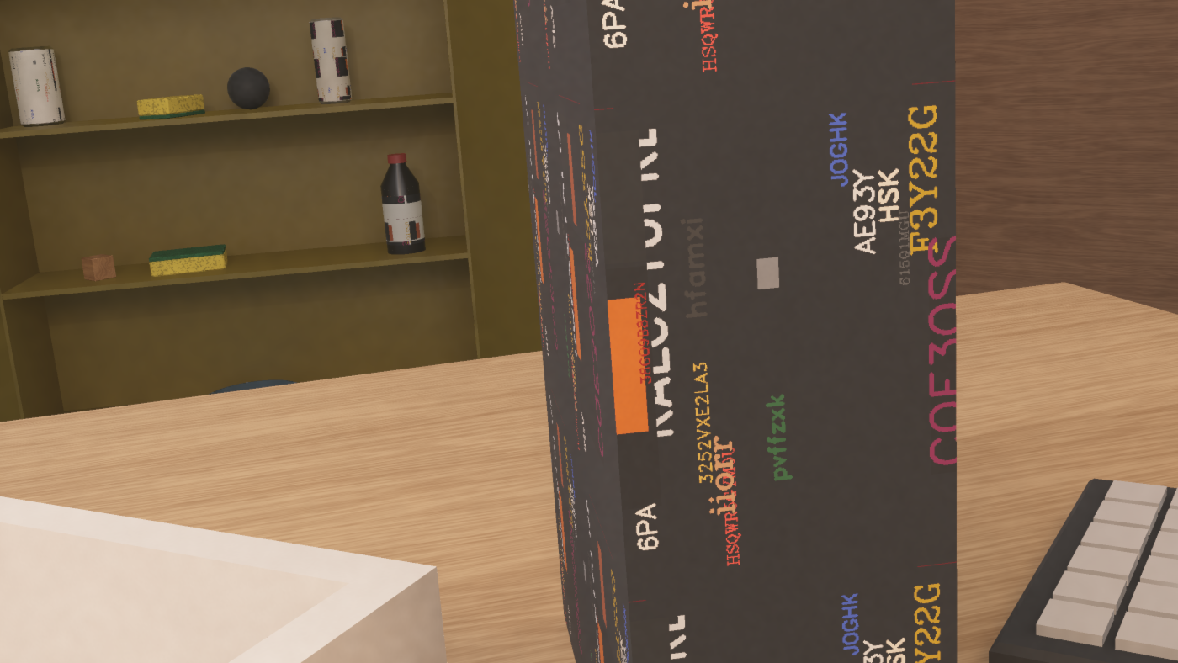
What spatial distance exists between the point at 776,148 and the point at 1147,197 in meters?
2.386

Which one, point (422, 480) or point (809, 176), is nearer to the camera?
point (809, 176)

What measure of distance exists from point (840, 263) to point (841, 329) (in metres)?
0.011

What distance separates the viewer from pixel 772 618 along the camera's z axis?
0.217 m

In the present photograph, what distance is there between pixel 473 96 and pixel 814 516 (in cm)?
173.3

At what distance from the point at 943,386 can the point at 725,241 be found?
46mm

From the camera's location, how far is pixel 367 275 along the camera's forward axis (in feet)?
7.156

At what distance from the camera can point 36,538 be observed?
10.98 inches

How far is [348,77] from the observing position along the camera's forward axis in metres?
2.029

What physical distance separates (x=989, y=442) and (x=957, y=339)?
16.6cm

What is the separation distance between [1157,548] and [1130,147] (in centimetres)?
219.6

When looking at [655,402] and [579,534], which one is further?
[579,534]

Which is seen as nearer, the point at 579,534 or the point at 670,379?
the point at 670,379

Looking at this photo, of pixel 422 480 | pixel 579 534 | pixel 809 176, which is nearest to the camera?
pixel 809 176

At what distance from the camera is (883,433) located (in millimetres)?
212

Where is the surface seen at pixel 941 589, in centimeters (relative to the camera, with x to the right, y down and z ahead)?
(6.2, 4.5, 22.0)

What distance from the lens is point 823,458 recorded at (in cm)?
21.2

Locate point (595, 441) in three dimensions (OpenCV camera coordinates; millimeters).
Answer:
(1, 21, 241)

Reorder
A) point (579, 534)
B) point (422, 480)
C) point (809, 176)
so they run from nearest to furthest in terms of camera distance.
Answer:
point (809, 176) → point (579, 534) → point (422, 480)

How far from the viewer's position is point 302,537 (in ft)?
1.514

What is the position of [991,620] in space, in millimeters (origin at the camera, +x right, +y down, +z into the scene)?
(116, 83, 362)

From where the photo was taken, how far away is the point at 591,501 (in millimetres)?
262

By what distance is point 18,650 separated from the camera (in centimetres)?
29.2
